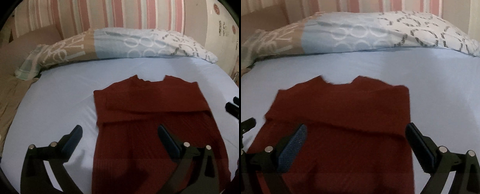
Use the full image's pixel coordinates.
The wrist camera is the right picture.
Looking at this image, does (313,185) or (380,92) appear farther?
(380,92)

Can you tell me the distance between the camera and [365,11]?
1.223 metres

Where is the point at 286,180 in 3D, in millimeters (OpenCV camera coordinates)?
(-151, 179, 172)

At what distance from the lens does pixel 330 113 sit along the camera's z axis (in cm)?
29.6

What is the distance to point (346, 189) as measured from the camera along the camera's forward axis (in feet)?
0.557

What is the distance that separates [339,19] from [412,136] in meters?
0.746

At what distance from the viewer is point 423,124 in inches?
10.52

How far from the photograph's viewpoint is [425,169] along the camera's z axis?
2.67 inches

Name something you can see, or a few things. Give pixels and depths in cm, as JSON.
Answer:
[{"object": "patterned pillow", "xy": [354, 35], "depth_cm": 55.1}]

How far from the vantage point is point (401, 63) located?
47.8 centimetres

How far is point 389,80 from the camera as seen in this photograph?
15.85 inches

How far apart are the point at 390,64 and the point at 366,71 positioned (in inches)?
4.32

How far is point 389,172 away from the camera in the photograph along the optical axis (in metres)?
0.191

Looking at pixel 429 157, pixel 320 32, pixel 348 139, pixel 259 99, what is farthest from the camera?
pixel 320 32

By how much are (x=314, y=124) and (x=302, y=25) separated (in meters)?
0.683

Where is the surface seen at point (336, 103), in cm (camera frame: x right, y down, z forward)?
(-6.4, 1.9, 31.9)

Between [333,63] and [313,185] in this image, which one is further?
[333,63]

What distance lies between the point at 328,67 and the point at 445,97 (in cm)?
47.7
